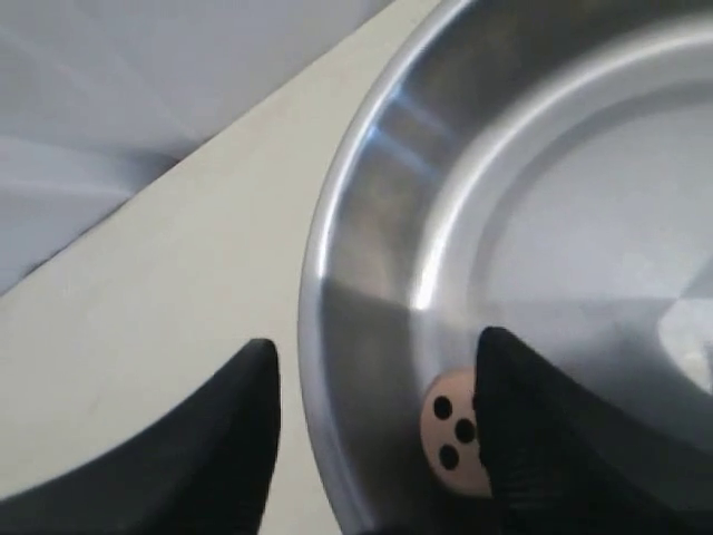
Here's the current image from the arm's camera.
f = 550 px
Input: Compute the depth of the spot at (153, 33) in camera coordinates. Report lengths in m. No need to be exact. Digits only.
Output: 0.24
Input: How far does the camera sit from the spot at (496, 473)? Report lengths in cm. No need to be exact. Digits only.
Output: 11
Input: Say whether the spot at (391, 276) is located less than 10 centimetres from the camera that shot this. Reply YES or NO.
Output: NO
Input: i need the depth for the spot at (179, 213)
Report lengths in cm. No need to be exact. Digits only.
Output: 30
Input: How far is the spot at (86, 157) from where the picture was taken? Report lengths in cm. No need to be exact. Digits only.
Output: 31
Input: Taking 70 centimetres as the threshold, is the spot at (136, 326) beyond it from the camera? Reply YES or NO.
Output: NO
